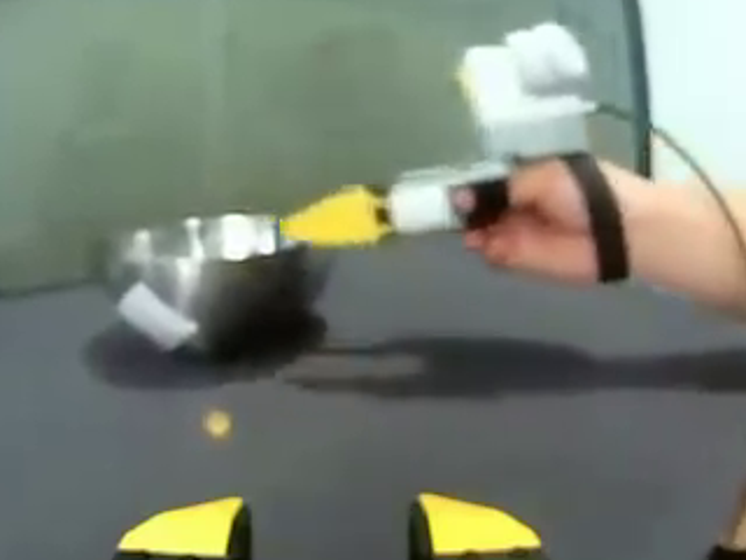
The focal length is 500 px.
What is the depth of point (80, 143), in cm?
63.5
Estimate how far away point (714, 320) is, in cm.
35.2
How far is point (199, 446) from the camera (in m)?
0.255
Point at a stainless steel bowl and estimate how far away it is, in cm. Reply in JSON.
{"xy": [201, 283], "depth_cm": 31.0}
